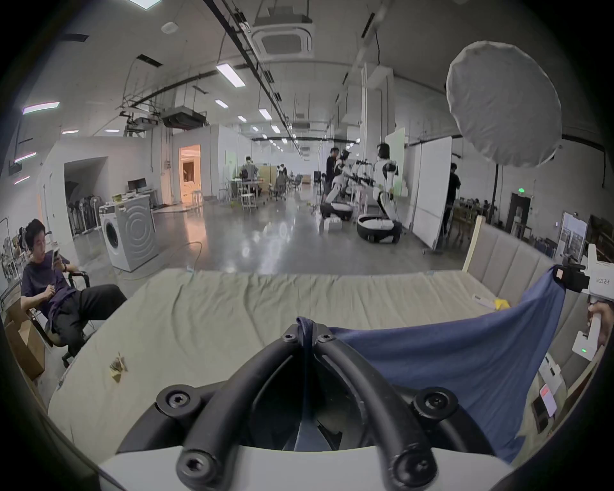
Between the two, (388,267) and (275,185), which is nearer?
(388,267)

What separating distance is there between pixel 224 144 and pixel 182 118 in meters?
1.972

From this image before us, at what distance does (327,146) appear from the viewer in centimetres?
630.0

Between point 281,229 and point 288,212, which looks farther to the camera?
point 288,212

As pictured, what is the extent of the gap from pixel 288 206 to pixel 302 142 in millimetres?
3141

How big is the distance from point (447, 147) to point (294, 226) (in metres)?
2.996

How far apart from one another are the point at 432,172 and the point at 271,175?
17.448 ft

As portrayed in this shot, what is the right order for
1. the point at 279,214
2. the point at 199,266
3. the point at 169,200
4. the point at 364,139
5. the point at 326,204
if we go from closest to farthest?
the point at 199,266
the point at 326,204
the point at 279,214
the point at 364,139
the point at 169,200

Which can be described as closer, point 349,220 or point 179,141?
point 349,220

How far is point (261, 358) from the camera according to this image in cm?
7.0

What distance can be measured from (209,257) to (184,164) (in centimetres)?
600.7

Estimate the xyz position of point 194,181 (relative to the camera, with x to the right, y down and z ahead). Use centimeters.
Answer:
(-439.4, -254.3, 593.3)

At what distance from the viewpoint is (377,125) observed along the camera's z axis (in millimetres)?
4738

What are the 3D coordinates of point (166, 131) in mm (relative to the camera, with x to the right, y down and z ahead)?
(-5345, -4355, 4601)

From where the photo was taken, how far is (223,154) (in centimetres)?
579.3

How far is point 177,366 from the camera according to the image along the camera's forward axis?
376 mm

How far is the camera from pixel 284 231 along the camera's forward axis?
10.701 ft

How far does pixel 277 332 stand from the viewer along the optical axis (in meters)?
0.571

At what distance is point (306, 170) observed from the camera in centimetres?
679.0

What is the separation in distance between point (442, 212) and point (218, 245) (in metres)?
3.423

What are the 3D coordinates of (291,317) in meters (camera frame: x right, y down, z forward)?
(-0.058, 0.266, 0.644)

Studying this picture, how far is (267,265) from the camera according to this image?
6.815ft

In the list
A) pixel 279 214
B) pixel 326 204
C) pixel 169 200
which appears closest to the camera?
pixel 326 204
